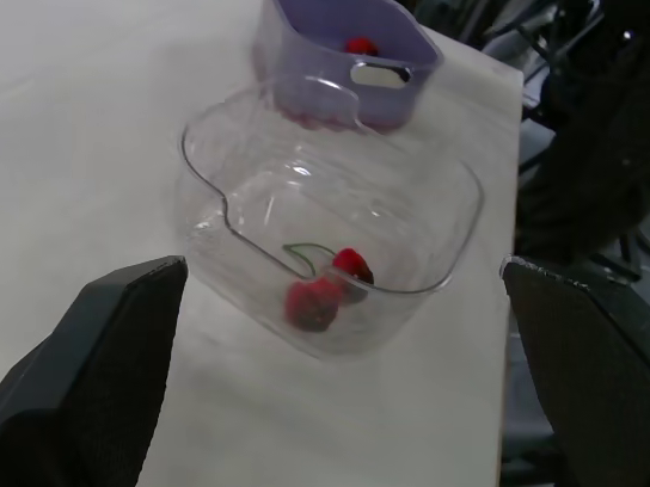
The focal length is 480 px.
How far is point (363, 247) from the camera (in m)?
0.34
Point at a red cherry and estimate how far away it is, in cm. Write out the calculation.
Location: (313, 302)
Opposite edges: (286, 304), (338, 304)
Size in pixels = 338 - 286 = 52 px
Actual size ≈ 3.0 cm
Depth = focal length × actual size / size in pixels = 480 × 3.0 / 52 = 27.7 cm
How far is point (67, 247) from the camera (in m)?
0.26
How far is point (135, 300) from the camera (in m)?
0.07
